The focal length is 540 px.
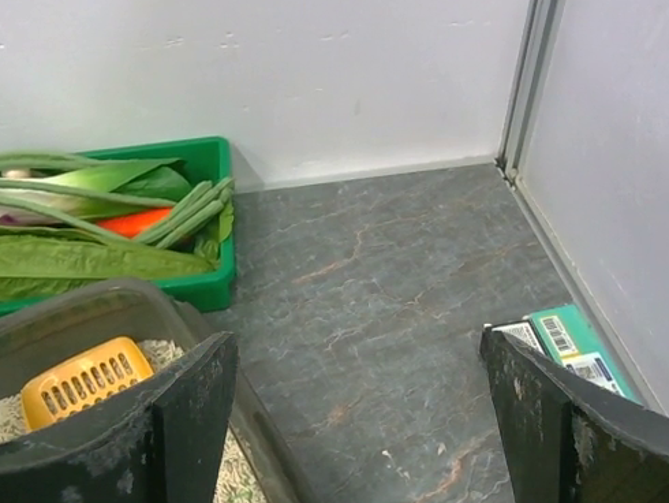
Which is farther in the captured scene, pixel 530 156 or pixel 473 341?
pixel 530 156

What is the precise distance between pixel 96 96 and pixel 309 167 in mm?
266

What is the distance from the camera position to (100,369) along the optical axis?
19.36 inches

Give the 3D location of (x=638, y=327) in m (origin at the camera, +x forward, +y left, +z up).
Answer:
(0.510, -0.304, -0.075)

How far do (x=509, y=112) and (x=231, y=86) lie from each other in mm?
364

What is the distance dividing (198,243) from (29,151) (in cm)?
22.7

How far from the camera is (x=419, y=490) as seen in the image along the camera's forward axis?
0.42m

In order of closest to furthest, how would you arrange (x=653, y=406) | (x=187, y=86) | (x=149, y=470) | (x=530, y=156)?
(x=149, y=470) → (x=653, y=406) → (x=187, y=86) → (x=530, y=156)

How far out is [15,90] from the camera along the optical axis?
0.61 m

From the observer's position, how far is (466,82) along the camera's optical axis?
0.68 m

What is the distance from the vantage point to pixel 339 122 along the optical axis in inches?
27.41

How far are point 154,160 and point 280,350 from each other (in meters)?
0.27

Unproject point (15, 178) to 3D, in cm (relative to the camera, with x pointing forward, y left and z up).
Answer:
(61.3, 35.1, 8.0)

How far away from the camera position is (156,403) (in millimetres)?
97

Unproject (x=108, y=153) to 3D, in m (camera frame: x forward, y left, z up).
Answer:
(0.668, 0.272, 0.117)

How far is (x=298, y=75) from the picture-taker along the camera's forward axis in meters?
0.65

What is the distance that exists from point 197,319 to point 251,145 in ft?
1.02

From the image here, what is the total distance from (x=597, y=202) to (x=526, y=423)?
0.52m

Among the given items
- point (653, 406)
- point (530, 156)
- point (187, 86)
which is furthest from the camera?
point (530, 156)

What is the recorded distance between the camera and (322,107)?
2.229 ft

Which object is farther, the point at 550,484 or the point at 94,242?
the point at 94,242

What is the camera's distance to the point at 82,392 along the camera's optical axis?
1.596ft
